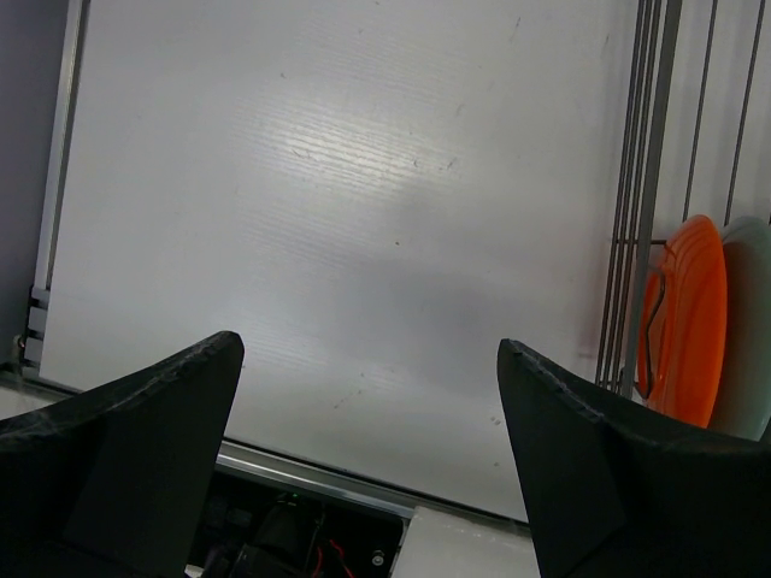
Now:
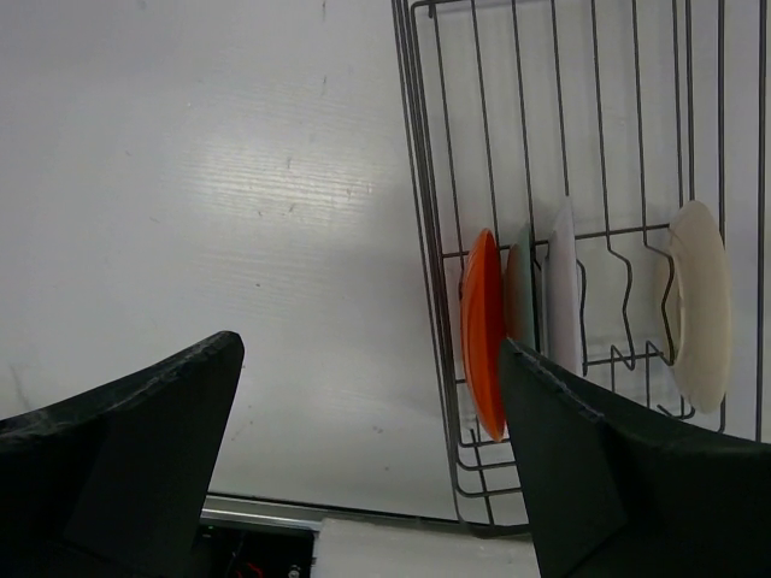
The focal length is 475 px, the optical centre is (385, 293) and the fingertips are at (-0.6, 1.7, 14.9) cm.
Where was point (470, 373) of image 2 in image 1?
[677, 375]
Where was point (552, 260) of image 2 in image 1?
out of view
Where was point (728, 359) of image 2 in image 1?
out of view
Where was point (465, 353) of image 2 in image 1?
[665, 352]
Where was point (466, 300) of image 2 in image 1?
[685, 291]
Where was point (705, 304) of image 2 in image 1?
out of view
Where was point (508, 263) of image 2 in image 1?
[727, 266]
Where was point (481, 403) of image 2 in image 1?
[683, 410]
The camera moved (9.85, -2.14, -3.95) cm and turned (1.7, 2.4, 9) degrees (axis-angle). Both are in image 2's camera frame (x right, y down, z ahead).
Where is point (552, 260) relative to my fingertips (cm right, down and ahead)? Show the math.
In image 1: out of view, so can't triangulate
Depth ~ 27.2 cm
Right of the camera = (x - centre x) * depth / focal length = (552 - 385) * 27.2 / 475 = 9.6 cm
Down from the camera = (y - centre y) * depth / focal length = (260 - 293) * 27.2 / 475 = -1.9 cm
From the fingertips = (right, down, depth) - fingertips = (9.6, -1.9, 27.2) - (-0.6, 1.7, 14.9) = (10.2, -3.6, 12.3) cm
Between the fingers? no
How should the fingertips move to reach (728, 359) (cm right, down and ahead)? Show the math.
In image 1: out of view, so can't triangulate
Depth ~ 29.3 cm
Right of the camera ~ 21.4 cm
Down from the camera ~ 4.1 cm
From the fingertips = (right, down, depth) - fingertips = (21.4, 4.1, 29.3) - (-0.6, 1.7, 14.9) = (22.0, 2.4, 14.4) cm
Between the fingers? no
